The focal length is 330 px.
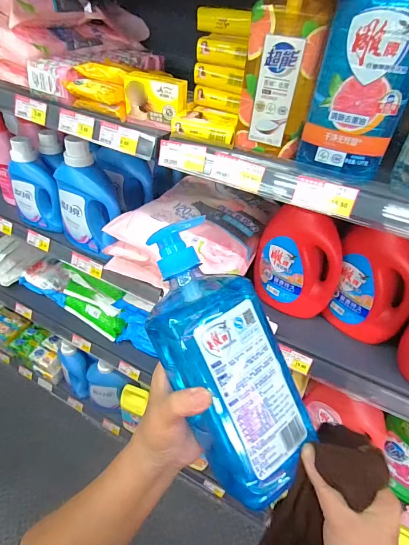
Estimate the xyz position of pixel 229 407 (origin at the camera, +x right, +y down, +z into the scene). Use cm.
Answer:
(2.0, 10.4, 25.2)

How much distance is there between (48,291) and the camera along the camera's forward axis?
123.1cm

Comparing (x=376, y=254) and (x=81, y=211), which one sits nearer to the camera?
(x=376, y=254)

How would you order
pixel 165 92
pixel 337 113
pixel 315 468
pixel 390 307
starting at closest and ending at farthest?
pixel 315 468, pixel 337 113, pixel 165 92, pixel 390 307

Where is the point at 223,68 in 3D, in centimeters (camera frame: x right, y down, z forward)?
(2.9, -31.1, 49.9)

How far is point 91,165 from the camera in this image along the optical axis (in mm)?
736

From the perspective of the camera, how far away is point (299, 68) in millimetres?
403

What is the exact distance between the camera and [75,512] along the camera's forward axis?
0.929 feet

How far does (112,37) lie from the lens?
77.1 cm

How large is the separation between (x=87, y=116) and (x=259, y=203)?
0.42 metres

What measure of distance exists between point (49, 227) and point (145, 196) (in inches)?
10.79

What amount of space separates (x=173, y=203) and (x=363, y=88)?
17.31 inches

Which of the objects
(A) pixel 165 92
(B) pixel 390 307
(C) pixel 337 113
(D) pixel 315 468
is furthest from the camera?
(B) pixel 390 307

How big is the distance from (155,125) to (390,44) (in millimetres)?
334

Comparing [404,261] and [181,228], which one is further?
[404,261]

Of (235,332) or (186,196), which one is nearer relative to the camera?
(235,332)

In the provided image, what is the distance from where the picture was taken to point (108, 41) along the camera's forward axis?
2.478 feet

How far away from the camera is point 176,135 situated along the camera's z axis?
0.50m

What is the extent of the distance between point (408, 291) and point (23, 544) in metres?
0.63

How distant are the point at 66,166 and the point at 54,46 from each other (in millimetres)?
232

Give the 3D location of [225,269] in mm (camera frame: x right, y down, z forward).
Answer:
(41, -5, 643)

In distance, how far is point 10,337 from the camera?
1.43 m

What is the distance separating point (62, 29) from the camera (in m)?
0.70
